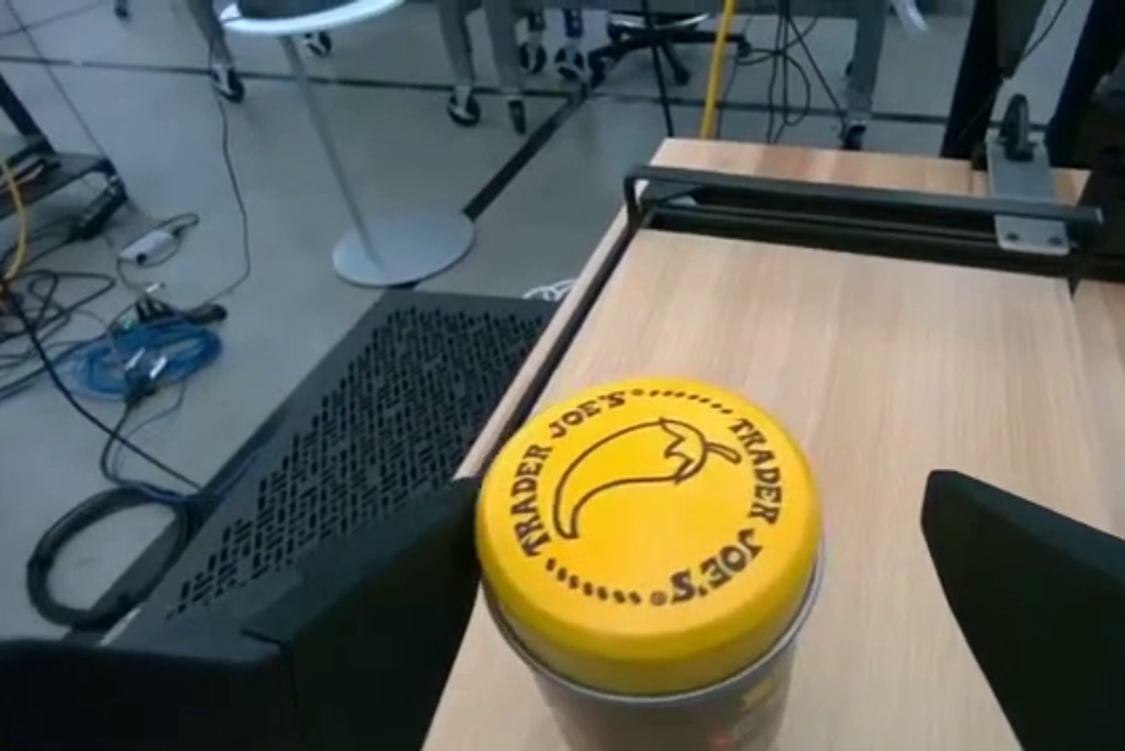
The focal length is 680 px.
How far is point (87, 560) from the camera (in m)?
1.235
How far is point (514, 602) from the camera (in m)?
0.085
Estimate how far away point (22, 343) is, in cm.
170.7
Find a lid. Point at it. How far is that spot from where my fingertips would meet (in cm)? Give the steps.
Where the fingertips would meet: pixel (718, 505), depth ≈ 11.0 cm
Lid: pixel (646, 505), depth ≈ 9.0 cm
Ahead = object depth - fingertip depth = 9.0 - 11.0 = -2.0 cm
Right of the fingertips ≈ -1.1 cm
Down from the fingertips ≈ -0.3 cm
Straight-line distance = sqrt(ahead^2 + right^2 + down^2) = sqrt((-2.0)^2 + (-1.1)^2 + (-0.3)^2) = 2.3 cm
